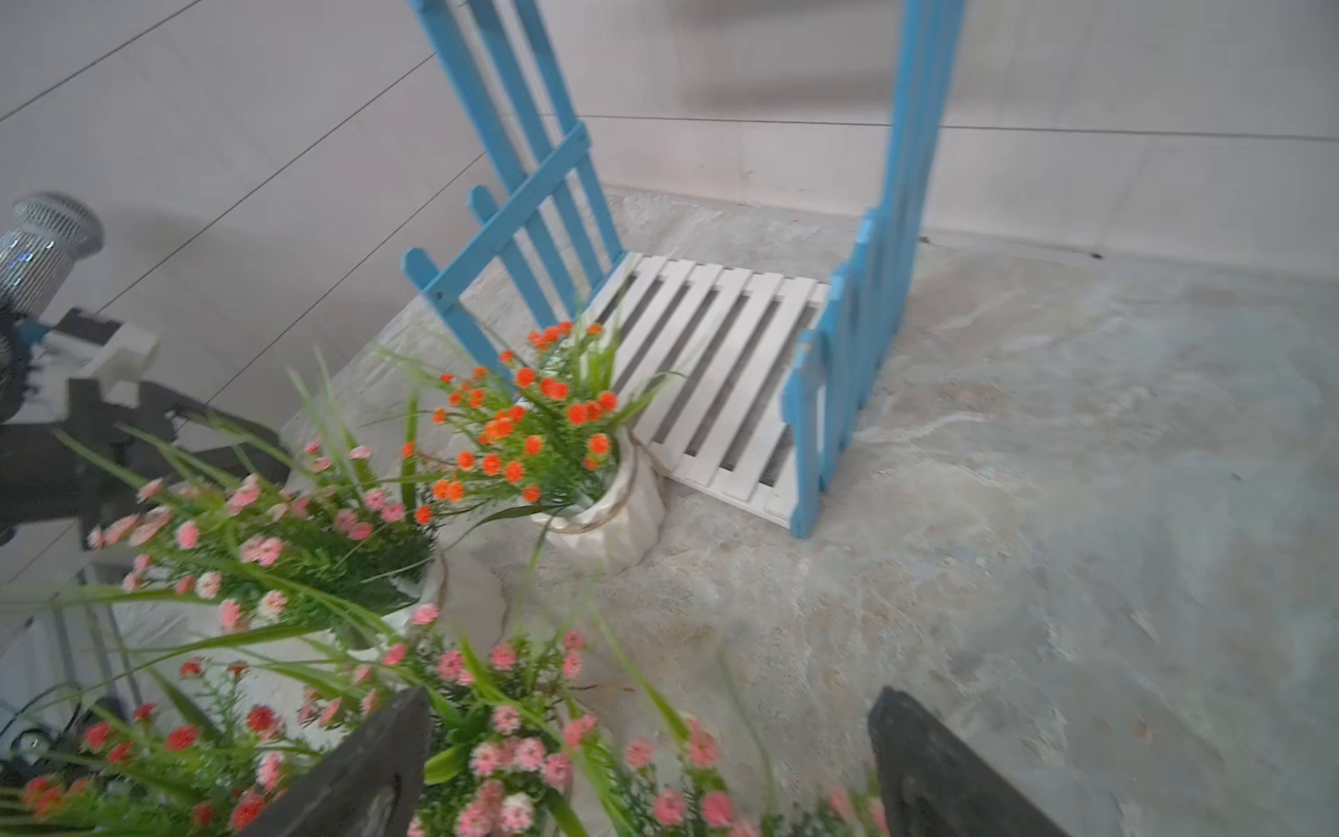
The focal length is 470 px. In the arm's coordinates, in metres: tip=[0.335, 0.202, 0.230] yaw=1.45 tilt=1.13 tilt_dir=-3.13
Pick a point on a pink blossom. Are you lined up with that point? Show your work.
Pink blossom: at (718, 809)
Going straight down, the gripper lands at: (713, 751)
Offset right in the image ≈ 0.000 m
Offset up in the image ≈ -0.013 m
Image right, in the arm's axes = (cos(yaw), sin(yaw)) = (cos(1.45), sin(1.45)) = (0.121, 0.993)
Image up, in the arm's axes = (-sin(yaw), cos(yaw)) = (-0.993, 0.121)
Move = offset right × image right + offset up × image up = 0.000 × (0.121, 0.993) + (-0.013) × (-0.993, 0.121) = (0.013, -0.002) m
New position = tip + move = (0.335, 0.202) + (0.013, -0.002) = (0.348, 0.200) m
Distance to move = √(0.013² + (-0.002)²) = 0.013 m
Lined up (within 0.02 m)? 0.013 < 0.02, so yes
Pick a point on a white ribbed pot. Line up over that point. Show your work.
White ribbed pot: at (607, 536)
Going straight down, the gripper lands at: (713, 751)
Offset right in the image ≈ -0.077 m
Offset up in the image ≈ 0.124 m
Image right, in the arm's axes = (cos(yaw), sin(yaw)) = (cos(1.45), sin(1.45)) = (0.121, 0.993)
Image up, in the arm's axes = (-sin(yaw), cos(yaw)) = (-0.993, 0.121)
Move = offset right × image right + offset up × image up = -0.077 × (0.121, 0.993) + 0.124 × (-0.993, 0.121) = (-0.132, -0.061) m
New position = tip + move = (0.335, 0.202) + (-0.132, -0.061) = (0.203, 0.141) m
Distance to move = √((-0.132)² + (-0.061)²) = 0.145 m
Lined up before the move (within 0.02 m)? 0.145 ≥ 0.02, so no
